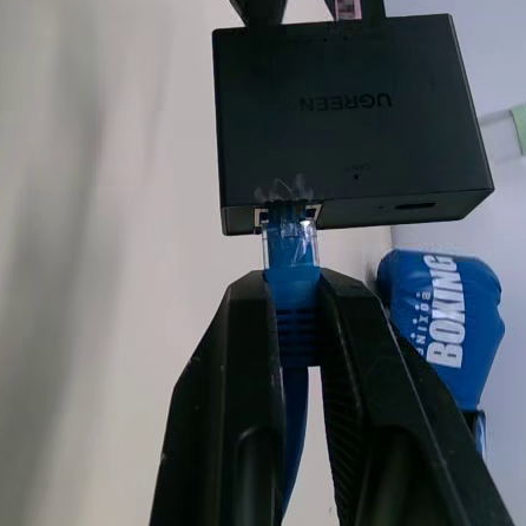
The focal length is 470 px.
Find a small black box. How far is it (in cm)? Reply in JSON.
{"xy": [347, 116], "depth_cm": 10.4}
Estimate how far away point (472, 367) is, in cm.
61.5
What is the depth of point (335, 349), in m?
0.07
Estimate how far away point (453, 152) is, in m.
0.10
